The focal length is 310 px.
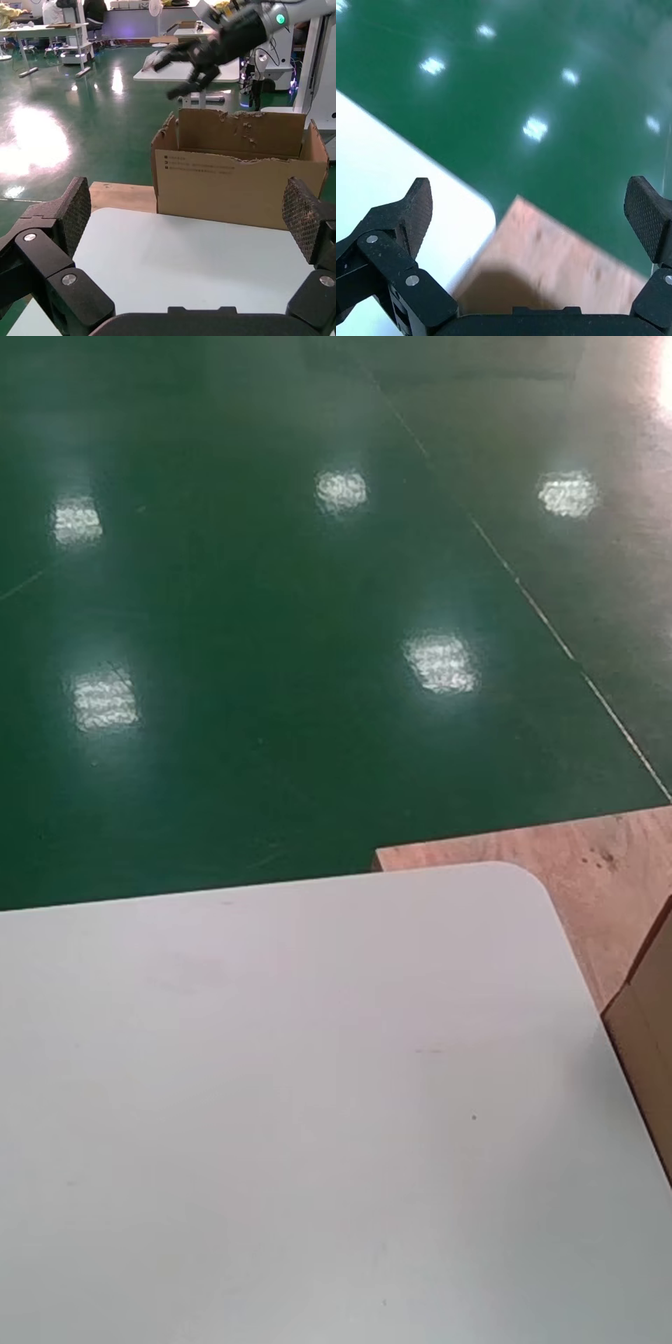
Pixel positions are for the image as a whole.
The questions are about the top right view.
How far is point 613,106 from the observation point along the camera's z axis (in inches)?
22.10

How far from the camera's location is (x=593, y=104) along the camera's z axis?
552 mm

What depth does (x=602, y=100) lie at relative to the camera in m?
0.564

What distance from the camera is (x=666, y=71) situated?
651mm

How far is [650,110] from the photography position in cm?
57.9

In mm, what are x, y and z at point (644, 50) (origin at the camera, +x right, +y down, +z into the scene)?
(314, -261, 671)

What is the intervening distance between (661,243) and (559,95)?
0.463 metres

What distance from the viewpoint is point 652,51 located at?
67.6 cm

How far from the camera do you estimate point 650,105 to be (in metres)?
0.585

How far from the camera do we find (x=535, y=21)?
2.082 feet

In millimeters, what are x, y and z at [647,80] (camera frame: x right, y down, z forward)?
(296, -179, 620)

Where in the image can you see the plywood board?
(549, 259)
